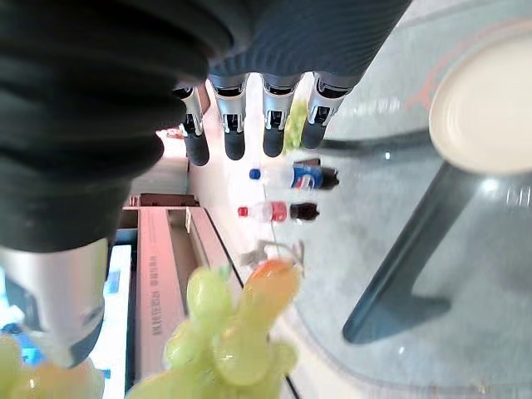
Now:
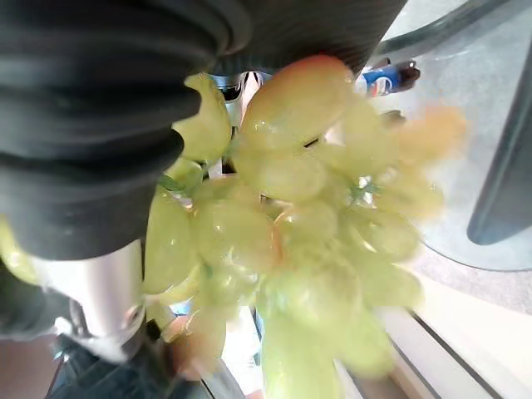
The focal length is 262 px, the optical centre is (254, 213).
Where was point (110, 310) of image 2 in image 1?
moved
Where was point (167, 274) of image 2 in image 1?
out of view
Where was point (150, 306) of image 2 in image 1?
out of view
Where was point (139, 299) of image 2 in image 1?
moved
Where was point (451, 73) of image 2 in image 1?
[366, 183]
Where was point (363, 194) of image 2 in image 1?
out of view
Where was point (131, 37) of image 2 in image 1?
on the gripper
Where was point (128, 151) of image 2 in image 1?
on the gripper
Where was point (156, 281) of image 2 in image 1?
out of view
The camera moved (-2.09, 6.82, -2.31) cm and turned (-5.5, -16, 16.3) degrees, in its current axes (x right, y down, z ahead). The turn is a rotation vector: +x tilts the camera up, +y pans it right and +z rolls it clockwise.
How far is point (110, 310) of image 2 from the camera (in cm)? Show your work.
Match in image 1: it moved, so can't triangulate
Depth ≈ 8.5 cm
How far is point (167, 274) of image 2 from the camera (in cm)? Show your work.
Match in image 1: out of view, so can't triangulate
Depth ≈ 10.8 cm
